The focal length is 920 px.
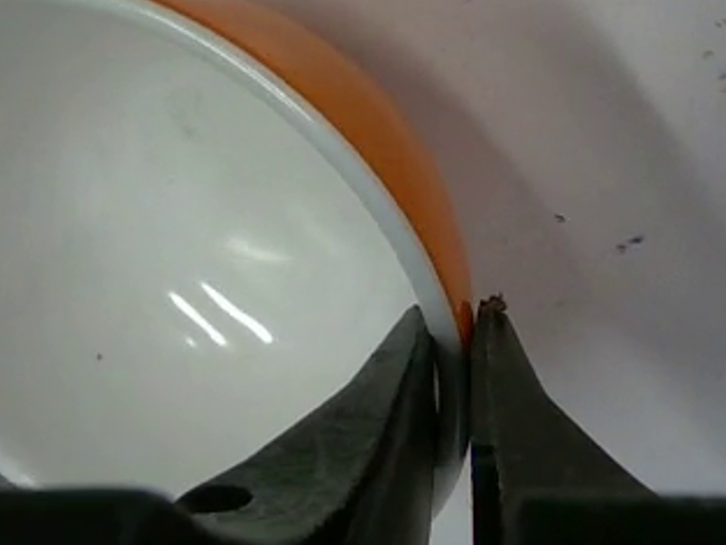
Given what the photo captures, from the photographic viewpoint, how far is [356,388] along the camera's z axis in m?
0.110

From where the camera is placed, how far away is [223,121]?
0.178 metres

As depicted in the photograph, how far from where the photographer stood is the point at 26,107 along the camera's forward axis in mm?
168

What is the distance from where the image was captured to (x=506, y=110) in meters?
0.180

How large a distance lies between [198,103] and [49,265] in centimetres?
4.5

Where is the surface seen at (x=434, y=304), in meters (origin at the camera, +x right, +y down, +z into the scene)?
(0.010, 0.005, 0.131)

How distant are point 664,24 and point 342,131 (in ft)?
0.245

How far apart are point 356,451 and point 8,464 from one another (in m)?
0.120

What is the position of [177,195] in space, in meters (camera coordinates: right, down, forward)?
(-0.037, -0.016, 0.189)

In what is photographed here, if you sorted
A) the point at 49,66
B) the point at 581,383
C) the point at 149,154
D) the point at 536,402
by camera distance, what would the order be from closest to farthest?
the point at 536,402
the point at 49,66
the point at 149,154
the point at 581,383

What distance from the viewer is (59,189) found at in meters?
0.184

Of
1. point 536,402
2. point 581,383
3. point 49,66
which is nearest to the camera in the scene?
point 536,402

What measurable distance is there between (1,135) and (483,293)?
101 millimetres

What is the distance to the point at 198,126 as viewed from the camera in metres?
0.179

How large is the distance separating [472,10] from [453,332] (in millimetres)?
71

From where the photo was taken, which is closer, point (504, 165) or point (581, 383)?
point (504, 165)

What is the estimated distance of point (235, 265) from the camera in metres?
0.194

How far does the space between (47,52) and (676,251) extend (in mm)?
126

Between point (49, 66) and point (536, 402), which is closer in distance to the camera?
point (536, 402)

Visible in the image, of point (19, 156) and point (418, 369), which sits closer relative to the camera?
point (418, 369)

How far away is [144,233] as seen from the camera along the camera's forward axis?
0.630 ft

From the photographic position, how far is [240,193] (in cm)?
18.7

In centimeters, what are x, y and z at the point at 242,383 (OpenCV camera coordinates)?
(-2.5, 2.3, 19.8)
